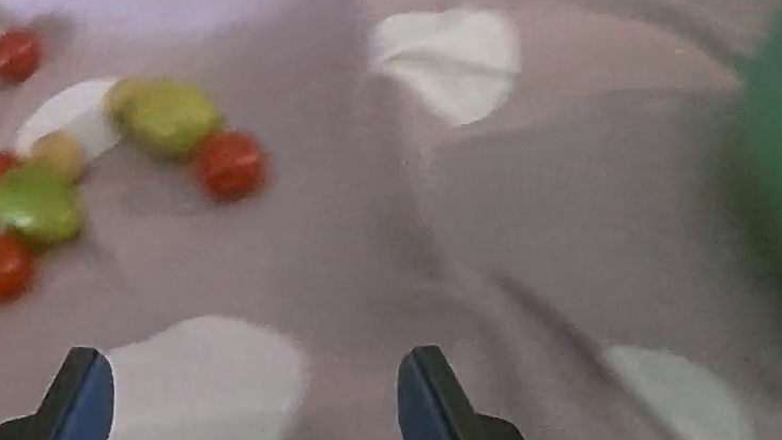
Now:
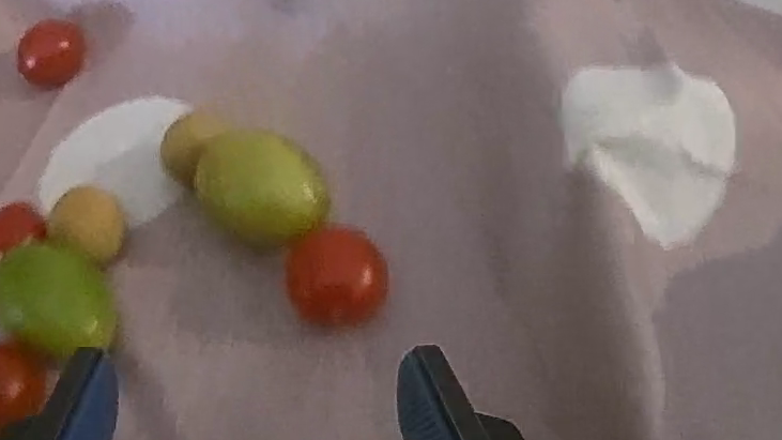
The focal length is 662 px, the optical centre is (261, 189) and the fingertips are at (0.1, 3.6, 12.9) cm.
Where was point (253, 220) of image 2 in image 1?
[172, 136]
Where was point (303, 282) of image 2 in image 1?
[208, 170]
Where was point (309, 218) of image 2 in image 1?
[210, 129]
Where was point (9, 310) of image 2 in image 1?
[3, 216]
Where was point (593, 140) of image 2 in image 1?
[393, 56]
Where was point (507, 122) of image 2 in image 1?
[343, 59]
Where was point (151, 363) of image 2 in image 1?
[107, 240]
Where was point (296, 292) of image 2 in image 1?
[205, 179]
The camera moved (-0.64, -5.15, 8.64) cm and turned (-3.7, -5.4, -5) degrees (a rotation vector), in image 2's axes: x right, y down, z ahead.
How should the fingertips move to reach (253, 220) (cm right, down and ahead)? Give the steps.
In image 1: (172, 136)
Lens distortion: small
With the camera's turn undone = (172, 136) rotated by (3.7, 5.4, 5) degrees = (241, 88)
Disparity in y = 88 - 220 = -132 px
Pixels from centre = 88 - 189 = -101 px
Depth = (focal length * move down - pixels from centre * move ahead) / disparity = (662 * (-5.15) - (-101) * 8.64) / (-132) = (-3409.3 - (-872.64)) / (-132) = -2536.66 / (-132) = 19.2 cm
Right of the camera = (x - centre x) * depth / focal length = (253 - 261) * 19.2 / 662 = -0.2 cm
Down from the camera = (y - centre y) * depth / focal length = (220 - 189) * 19.2 / 662 = 0.9 cm
From the fingertips = (right, down, depth) - fingertips = (-0.2, 0.9, 19.2) - (0.1, 3.6, 12.9) = (-0.3, -2.7, 6.3) cm
Is that point where the fingertips would close? no
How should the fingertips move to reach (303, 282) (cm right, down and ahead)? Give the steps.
In image 1: (208, 170)
Lens distortion: small
With the camera's turn undone = (208, 170) rotated by (3.7, 5.4, 5) degrees = (274, 125)
Disparity in y = 125 - 282 = -157 px
Pixels from centre = 125 - 189 = -64 px
Depth = (focal length * move down - pixels from centre * move ahead) / disparity = (662 * (-5.15) - (-64) * 8.64) / (-157) = (-3409.3 - (-552.96)) / (-157) = -2856.34 / (-157) = 18.2 cm
Right of the camera = (x - centre x) * depth / focal length = (303 - 261) * 18.2 / 662 = 1.2 cm
Down from the camera = (y - centre y) * depth / focal length = (282 - 189) * 18.2 / 662 = 2.6 cm
From the fingertips = (right, down, depth) - fingertips = (1.2, 2.6, 18.2) - (0.1, 3.6, 12.9) = (1.1, -1.0, 5.3) cm
Is that point where the fingertips would close? no
